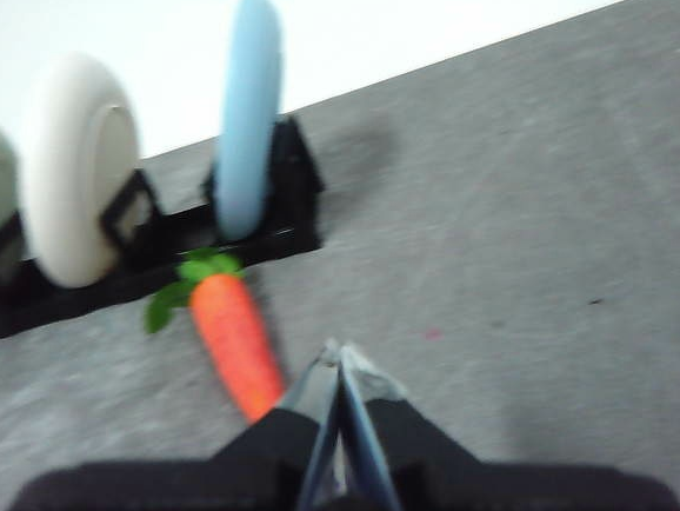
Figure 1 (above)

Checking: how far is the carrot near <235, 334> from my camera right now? 32.0 cm
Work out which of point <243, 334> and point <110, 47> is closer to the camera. point <243, 334>
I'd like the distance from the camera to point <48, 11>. 69.5 cm
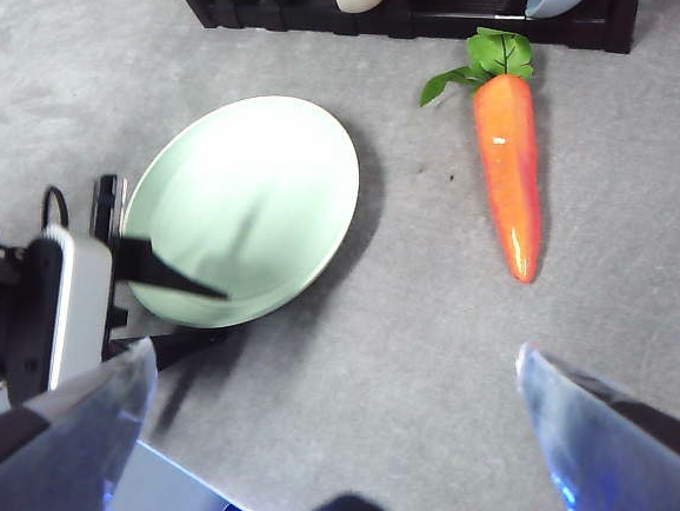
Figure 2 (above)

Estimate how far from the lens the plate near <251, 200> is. 42.7 cm
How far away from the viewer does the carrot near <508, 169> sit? 32.9 cm
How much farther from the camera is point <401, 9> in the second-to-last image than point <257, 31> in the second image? 16.7 cm
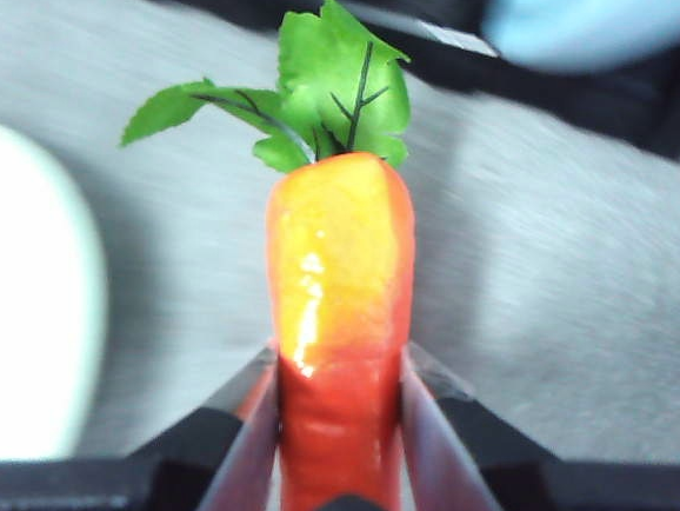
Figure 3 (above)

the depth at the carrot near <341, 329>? 11.6 cm
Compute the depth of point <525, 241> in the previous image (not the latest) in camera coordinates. 31.7 cm
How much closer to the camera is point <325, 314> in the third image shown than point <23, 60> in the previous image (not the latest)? 52.4 cm
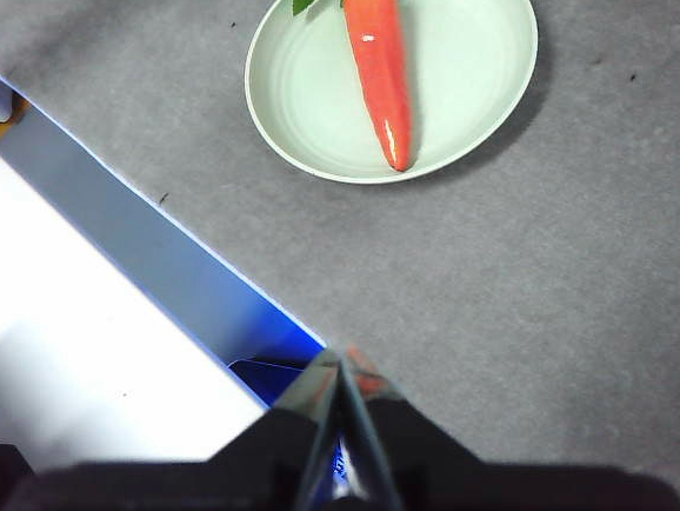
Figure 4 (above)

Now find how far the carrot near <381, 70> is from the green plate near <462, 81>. 5.9 cm
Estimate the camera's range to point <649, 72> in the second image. 35.8 cm
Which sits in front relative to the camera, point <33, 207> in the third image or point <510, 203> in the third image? point <510, 203> in the third image
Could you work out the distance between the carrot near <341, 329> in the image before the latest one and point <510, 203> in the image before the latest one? 9.8 cm
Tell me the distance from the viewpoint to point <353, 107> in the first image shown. 69.0 cm
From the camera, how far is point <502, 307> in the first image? 30.5 cm
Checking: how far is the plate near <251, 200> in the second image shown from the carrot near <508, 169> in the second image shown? 20.2 cm
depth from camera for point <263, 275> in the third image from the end 39.3 cm
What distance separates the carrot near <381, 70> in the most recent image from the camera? 34.8 cm
